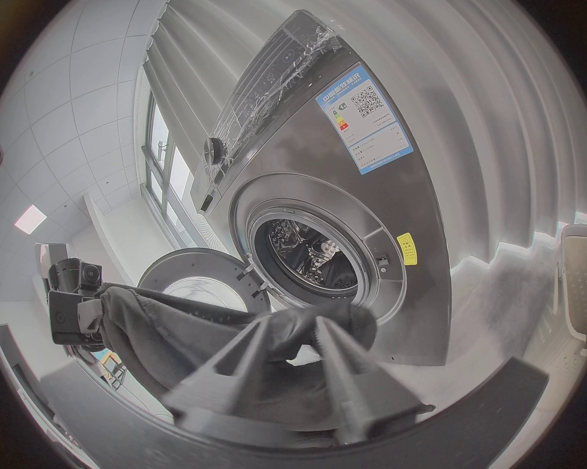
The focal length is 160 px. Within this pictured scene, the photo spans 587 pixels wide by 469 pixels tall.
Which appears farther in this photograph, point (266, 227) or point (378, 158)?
point (266, 227)

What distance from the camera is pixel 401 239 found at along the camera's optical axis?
190 millimetres

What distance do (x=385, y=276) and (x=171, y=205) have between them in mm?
3056

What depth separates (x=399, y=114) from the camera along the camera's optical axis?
0.12m

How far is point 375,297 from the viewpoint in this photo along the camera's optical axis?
0.931ft

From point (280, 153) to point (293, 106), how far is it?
6.9 centimetres

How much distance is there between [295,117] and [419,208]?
19.1 centimetres

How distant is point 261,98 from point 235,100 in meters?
0.07

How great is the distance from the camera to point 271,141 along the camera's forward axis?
0.705 ft

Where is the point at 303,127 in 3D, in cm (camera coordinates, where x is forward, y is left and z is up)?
(18.1, -1.2, 13.8)

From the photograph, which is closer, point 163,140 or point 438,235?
point 438,235

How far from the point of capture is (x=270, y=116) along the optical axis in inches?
7.49

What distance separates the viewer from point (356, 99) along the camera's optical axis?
13.2cm

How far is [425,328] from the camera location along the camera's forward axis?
0.24 m

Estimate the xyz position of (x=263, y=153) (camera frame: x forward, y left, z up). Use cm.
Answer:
(23.6, 4.9, 13.0)

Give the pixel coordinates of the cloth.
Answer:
(202, 342)

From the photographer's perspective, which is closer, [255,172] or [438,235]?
[438,235]

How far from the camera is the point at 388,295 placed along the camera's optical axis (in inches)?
10.24
